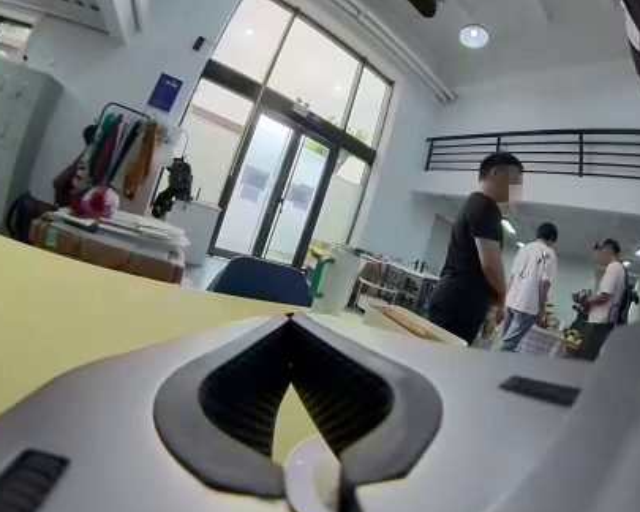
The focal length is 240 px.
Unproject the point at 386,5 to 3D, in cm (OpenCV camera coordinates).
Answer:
(152.5, -467.8, 303.1)

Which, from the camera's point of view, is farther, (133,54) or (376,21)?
(376,21)

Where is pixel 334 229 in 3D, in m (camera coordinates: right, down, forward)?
(0.263, -0.467, 4.369)

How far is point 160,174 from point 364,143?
140.56 inches

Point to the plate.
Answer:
[310,489]

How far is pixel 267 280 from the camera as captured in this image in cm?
80.0

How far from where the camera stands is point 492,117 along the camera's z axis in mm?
3678

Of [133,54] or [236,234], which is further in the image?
[236,234]

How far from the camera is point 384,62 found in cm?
365.4

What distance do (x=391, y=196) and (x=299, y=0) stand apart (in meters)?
3.92

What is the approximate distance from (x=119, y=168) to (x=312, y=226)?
296.9 cm

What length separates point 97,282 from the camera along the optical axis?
397mm

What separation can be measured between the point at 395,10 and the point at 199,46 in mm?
4067

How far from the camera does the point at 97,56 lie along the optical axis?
54.20 inches

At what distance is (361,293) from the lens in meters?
3.74

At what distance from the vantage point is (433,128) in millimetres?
4680

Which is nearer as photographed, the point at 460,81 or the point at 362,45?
the point at 362,45

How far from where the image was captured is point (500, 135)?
3547 mm
